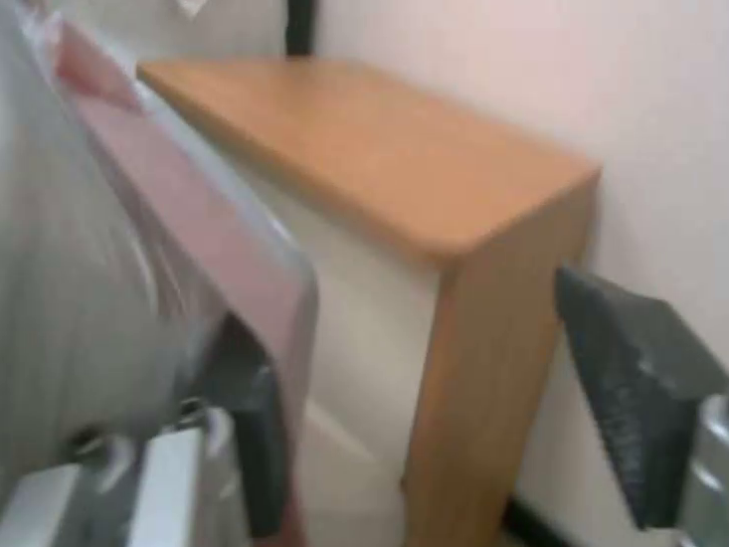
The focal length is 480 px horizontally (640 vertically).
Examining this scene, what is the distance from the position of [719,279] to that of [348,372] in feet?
1.326

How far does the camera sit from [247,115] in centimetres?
45.6

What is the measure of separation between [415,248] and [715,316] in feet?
1.298

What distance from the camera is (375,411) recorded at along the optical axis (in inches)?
15.73

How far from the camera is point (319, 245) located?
1.321 feet

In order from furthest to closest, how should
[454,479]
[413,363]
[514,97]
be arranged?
[514,97] → [454,479] → [413,363]

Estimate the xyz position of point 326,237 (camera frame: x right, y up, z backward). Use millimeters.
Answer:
(-30, 22, -395)

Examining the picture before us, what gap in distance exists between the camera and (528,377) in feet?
1.787

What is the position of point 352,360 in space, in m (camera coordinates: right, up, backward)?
(-0.009, -0.055, -0.405)

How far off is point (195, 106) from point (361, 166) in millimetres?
175

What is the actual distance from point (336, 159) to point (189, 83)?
0.197 meters

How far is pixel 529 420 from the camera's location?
62.4 centimetres

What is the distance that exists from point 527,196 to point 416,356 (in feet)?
0.489

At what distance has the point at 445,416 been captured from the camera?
1.249ft

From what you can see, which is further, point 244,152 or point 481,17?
point 481,17

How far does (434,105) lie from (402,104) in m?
0.046

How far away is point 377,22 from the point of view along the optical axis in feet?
2.346

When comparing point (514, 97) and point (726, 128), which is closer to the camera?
point (726, 128)

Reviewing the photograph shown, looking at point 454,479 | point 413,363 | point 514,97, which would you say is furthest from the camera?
point 514,97

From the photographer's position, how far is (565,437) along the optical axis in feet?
2.097

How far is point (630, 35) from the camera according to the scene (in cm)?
50.5

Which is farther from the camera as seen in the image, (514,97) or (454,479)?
(514,97)

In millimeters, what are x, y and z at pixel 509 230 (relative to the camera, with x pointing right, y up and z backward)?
(111, 25, -362)
